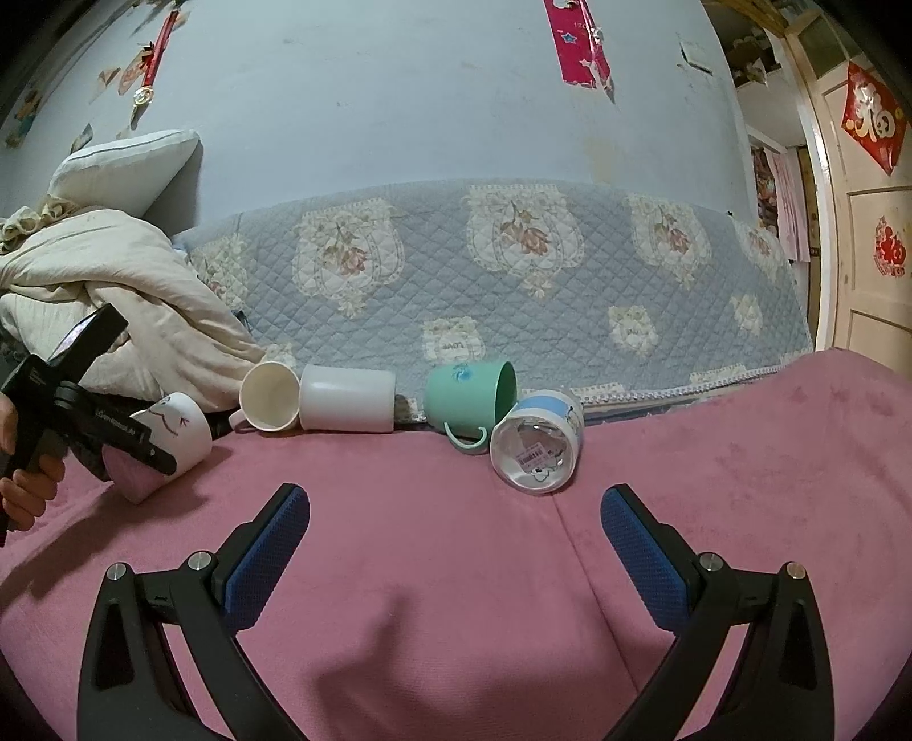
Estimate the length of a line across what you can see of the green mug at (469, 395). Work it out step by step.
True size ≈ 8.5 cm
Edges: (466, 363), (474, 441)
Size in the image = √((474 - 466)² + (441 - 363)²) = 78 px
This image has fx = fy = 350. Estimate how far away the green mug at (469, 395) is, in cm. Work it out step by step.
Depth = focal length × true size / size in the image = 350 × 8.5 / 78 = 38.1 cm
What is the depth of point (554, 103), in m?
0.524
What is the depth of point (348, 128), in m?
0.540
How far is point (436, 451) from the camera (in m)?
0.362
